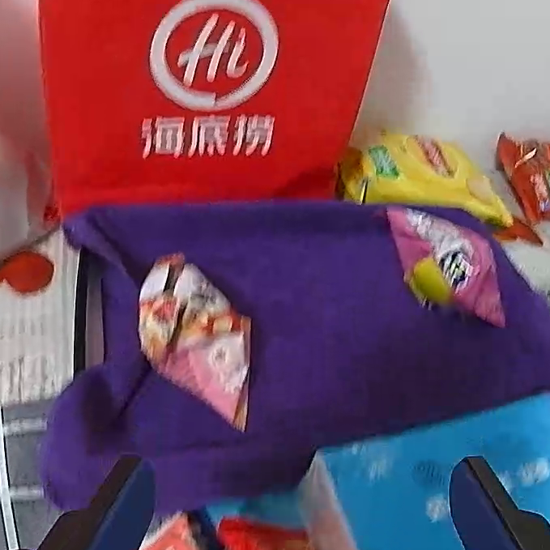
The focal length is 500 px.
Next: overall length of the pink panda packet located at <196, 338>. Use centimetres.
8.3 centimeters

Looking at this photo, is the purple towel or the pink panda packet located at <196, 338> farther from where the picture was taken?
the purple towel

